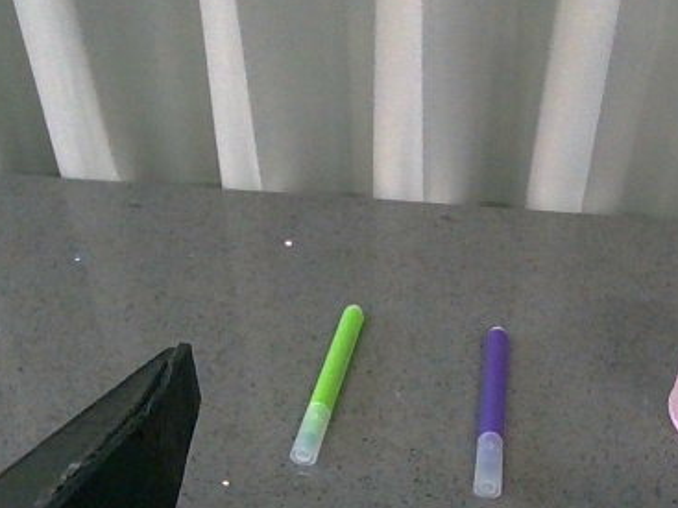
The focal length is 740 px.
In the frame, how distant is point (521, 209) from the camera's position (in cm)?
67.1

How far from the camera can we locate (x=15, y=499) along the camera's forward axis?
7.4cm

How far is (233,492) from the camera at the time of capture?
1.381 ft

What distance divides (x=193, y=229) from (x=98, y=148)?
0.453 ft

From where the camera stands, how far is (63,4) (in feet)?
2.045

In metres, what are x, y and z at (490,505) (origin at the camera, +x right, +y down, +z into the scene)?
(0.084, 0.138, 0.405)

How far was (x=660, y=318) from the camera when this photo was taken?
534mm

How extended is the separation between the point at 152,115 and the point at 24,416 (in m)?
0.339

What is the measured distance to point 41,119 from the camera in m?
0.736

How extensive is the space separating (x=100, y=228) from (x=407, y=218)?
0.265m

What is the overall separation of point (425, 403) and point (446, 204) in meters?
0.255

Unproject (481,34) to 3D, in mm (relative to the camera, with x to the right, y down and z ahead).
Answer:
(119, -184, 600)

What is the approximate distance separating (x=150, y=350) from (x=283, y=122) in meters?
0.248

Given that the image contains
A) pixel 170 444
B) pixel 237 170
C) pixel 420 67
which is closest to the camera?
pixel 170 444

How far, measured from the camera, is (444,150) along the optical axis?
25.48 inches

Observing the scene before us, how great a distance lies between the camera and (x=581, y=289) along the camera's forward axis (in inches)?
22.36

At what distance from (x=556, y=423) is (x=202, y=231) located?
13.57 inches

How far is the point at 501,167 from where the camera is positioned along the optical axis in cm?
69.1

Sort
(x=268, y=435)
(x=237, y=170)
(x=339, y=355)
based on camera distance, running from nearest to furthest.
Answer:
1. (x=268, y=435)
2. (x=339, y=355)
3. (x=237, y=170)

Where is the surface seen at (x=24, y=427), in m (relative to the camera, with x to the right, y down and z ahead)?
(-0.187, 0.104, 0.469)

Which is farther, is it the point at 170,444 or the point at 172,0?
the point at 172,0

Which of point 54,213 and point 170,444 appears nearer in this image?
point 170,444
